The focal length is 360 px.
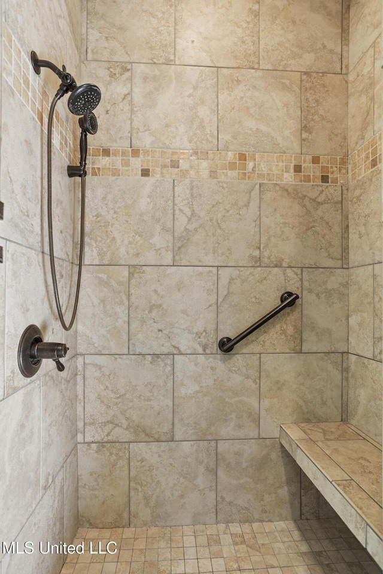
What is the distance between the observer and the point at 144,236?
1721 millimetres

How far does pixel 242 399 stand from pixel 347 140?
1.40 m

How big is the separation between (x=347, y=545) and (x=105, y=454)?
115cm

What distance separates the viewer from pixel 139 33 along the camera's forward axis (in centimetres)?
172

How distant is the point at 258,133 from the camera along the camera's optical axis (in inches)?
70.0

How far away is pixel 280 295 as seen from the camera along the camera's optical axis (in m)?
1.77

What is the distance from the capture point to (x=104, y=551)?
1.54 metres

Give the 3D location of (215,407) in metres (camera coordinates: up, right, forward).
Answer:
(-0.58, 0.11, 1.74)

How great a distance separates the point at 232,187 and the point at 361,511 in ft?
4.54

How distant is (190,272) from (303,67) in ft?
3.82

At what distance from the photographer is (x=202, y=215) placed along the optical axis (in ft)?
5.73

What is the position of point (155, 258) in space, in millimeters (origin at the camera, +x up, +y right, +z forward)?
(138, -172, 1725)

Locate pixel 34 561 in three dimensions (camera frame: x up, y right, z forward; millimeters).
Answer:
(-858, -491, 1134)

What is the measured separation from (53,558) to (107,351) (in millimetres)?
799

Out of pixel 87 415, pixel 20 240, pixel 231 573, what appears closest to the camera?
pixel 20 240

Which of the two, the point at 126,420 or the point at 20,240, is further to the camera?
the point at 126,420

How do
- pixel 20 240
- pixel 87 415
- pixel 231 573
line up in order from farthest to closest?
pixel 87 415, pixel 231 573, pixel 20 240

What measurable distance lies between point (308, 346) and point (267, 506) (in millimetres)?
800

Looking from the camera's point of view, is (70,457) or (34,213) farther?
(70,457)

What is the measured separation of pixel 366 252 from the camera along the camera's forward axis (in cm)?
168

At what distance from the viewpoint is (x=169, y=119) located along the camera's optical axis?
1.73 m

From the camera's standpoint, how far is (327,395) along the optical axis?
5.92 ft
